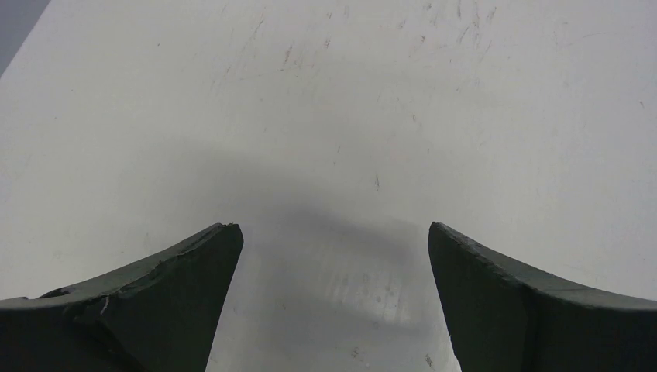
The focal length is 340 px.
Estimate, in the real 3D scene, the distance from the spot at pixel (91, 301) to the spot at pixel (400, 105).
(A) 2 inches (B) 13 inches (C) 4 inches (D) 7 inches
D
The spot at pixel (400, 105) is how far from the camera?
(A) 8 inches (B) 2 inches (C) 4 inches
A
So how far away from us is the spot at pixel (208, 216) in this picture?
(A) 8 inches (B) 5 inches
A
